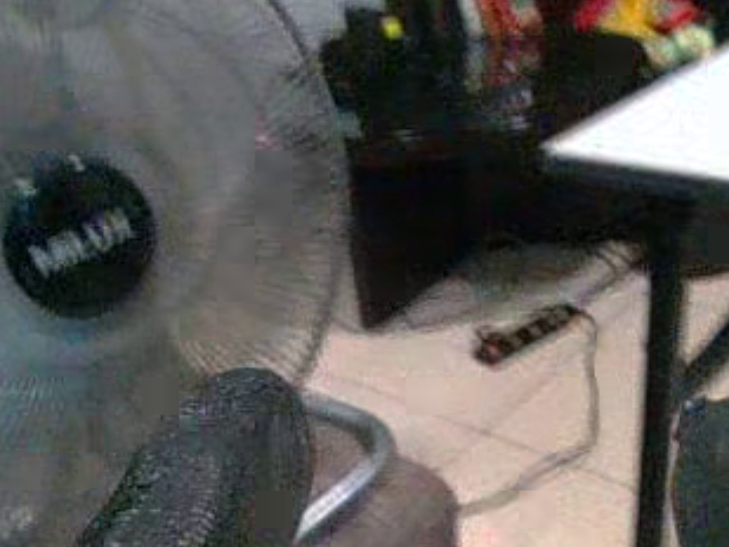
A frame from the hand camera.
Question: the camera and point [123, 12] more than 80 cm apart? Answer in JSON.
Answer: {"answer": false}

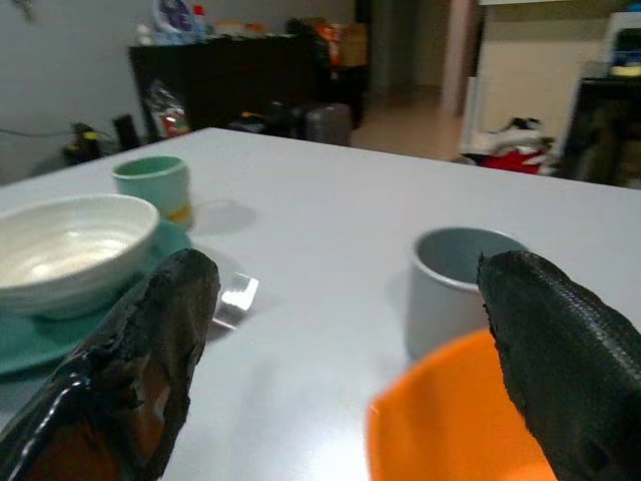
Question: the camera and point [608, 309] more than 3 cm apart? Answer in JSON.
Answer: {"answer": true}

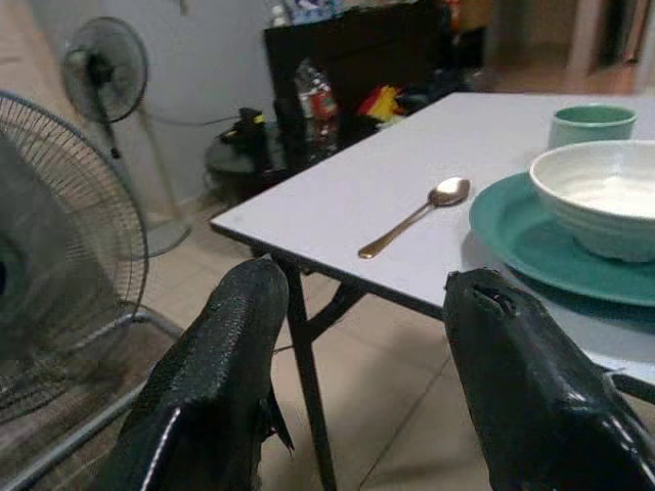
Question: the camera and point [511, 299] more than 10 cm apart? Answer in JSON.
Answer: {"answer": false}

